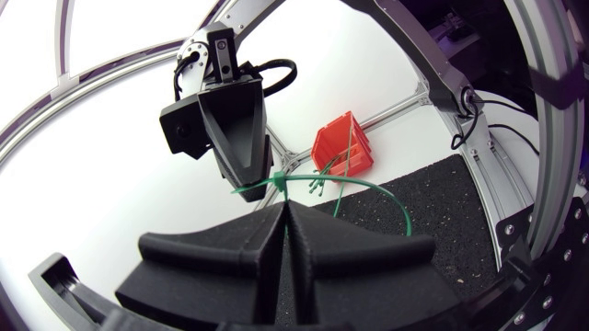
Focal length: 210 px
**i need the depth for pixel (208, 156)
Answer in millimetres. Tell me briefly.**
In camera coordinates, pixel (208, 156) has a depth of 750 millimetres.

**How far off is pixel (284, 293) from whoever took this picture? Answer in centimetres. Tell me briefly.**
The range from the camera to pixel (284, 293) is 34.7 centimetres.

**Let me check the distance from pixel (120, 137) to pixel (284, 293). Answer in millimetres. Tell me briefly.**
The Euclidean distance from pixel (120, 137) to pixel (284, 293) measures 645 millimetres.

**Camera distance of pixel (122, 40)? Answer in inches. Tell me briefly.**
Pixel (122, 40) appears at a camera distance of 18.2 inches.

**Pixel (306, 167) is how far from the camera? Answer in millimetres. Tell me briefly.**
The z-distance from the camera to pixel (306, 167) is 907 millimetres.

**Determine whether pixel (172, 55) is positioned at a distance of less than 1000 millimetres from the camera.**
yes

